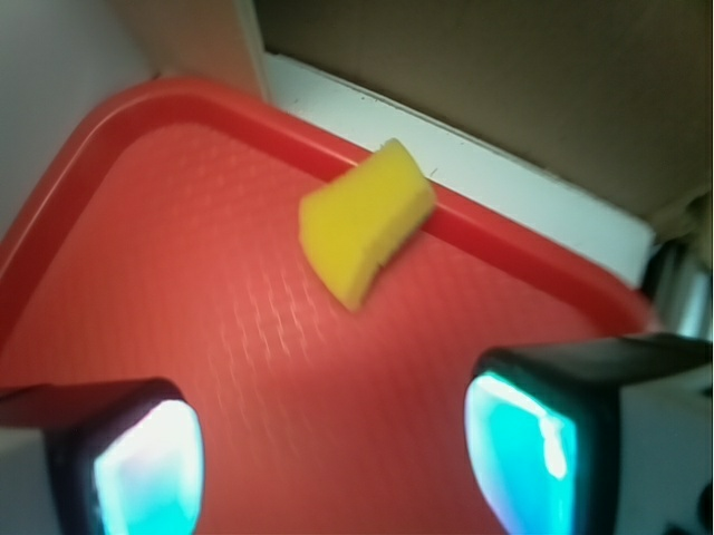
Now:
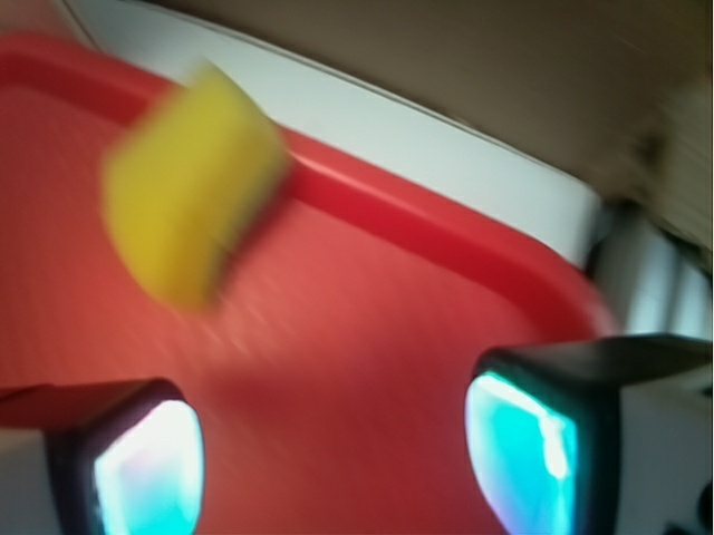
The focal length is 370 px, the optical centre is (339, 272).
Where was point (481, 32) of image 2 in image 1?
[580, 115]
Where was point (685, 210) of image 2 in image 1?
out of view
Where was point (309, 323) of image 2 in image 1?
[434, 325]
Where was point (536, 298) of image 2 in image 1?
[608, 315]
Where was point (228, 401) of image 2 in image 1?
[374, 380]
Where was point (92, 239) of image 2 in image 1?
[270, 254]
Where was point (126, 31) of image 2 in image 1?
[285, 86]
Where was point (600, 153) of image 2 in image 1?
[661, 203]
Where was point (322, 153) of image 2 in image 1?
[457, 201]
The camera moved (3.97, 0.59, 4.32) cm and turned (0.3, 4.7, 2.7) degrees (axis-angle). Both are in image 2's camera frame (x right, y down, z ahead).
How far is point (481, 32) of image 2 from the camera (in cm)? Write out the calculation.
Same point in image 1: (580, 115)
Lens distortion: too large to triangulate
Estimated depth ≈ 10.8 cm
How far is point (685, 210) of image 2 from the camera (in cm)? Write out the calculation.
Same point in image 1: out of view, so can't triangulate
Estimated depth ≈ 11.9 cm
